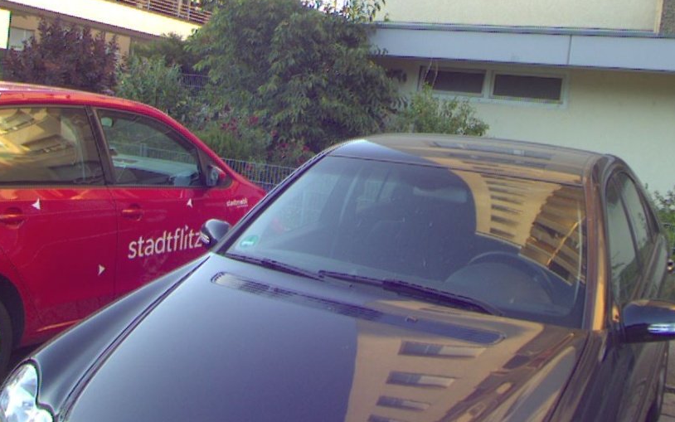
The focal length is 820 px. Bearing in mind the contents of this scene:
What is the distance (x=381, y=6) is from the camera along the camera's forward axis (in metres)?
13.5

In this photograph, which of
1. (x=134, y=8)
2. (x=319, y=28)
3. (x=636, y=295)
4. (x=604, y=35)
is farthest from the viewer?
(x=134, y=8)

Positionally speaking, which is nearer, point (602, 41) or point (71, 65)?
point (602, 41)

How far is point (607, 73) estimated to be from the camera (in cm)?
1208

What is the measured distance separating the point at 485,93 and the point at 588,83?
1.52 meters

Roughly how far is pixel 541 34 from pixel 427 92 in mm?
2301

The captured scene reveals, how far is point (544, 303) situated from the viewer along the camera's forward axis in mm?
2868

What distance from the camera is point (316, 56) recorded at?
489 inches

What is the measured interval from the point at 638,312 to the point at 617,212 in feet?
2.25

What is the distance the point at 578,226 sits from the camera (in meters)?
3.74

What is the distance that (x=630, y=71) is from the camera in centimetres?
1153

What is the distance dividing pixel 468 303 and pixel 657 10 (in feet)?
27.7

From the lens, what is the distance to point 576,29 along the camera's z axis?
1216cm

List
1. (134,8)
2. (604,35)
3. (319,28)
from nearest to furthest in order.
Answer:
(604,35)
(319,28)
(134,8)

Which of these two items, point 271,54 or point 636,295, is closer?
point 636,295

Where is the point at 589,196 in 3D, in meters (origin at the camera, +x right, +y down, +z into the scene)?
(0.96, -0.06, 3.27)

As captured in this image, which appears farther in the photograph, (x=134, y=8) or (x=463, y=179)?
(x=134, y=8)

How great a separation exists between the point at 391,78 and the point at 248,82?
233cm

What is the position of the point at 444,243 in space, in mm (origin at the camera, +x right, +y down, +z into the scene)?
(524, 149, 4181)

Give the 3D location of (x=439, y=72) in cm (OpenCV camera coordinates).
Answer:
(164, -218, 1344)

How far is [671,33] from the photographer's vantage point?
11.3 metres

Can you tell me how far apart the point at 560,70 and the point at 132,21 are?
28097 millimetres

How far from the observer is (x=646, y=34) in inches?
441
